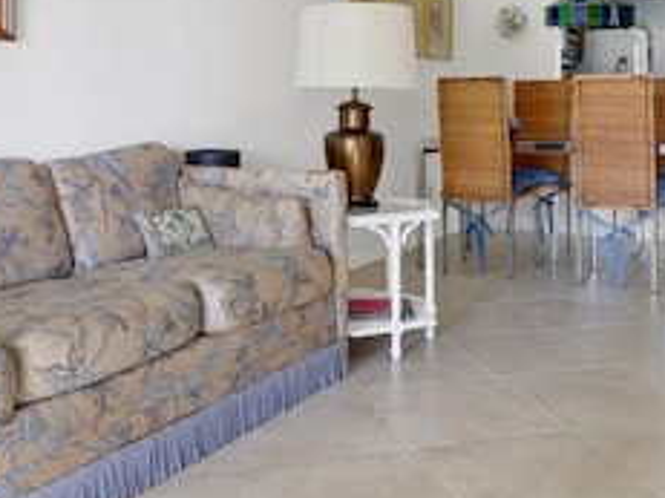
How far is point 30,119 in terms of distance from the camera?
314 centimetres

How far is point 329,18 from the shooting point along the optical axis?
130 inches

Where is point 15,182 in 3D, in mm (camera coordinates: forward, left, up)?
(2753, 1003, 221)

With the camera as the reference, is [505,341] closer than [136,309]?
No

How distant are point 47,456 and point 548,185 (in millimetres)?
3415

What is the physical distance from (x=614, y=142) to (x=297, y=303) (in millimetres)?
2171

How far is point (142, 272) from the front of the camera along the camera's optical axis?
8.84 ft

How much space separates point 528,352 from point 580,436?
2.68 ft

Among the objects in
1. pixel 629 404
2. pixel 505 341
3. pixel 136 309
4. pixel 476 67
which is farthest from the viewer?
pixel 476 67

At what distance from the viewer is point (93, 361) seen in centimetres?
212

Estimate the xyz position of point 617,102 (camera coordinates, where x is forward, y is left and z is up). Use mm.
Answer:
(4229, -1402, 736)

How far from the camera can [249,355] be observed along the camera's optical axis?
2.68 metres

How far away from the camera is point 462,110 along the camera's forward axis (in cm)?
458

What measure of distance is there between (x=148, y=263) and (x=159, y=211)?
33 centimetres

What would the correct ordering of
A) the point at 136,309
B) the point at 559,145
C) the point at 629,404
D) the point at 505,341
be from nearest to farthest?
the point at 136,309, the point at 629,404, the point at 505,341, the point at 559,145

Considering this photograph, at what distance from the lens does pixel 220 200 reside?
319cm

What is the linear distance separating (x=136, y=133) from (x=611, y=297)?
7.82 ft

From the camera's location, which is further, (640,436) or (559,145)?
(559,145)

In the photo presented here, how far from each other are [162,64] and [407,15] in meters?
1.07

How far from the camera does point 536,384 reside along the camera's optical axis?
10.1 feet

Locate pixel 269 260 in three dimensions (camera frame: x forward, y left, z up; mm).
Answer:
(2817, 203, -22)

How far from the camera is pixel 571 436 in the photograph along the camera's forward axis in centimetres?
263
